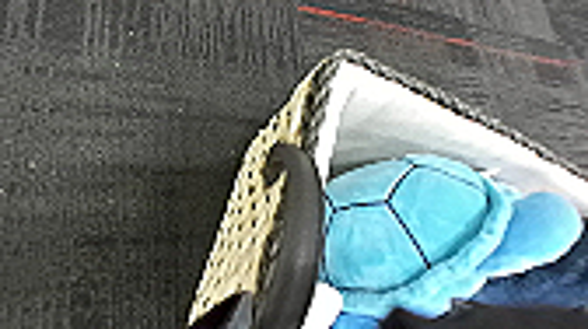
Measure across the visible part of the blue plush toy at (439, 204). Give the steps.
Real size ~ 9.0 cm
Edges: (429, 155), (460, 295)
Size in pixels = sqrt((460 - 429)**2 + (295 - 155)**2) = 143 px
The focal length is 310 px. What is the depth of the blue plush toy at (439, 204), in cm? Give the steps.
Depth = focal length * real size / size in pixels = 310 * 9.0 / 143 = 19.5 cm
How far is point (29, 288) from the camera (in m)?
0.244
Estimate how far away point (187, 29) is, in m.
0.358
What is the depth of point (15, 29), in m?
0.292
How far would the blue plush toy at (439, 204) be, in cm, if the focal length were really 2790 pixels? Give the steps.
Depth = focal length * real size / size in pixels = 2790 * 9.0 / 143 = 175.6 cm
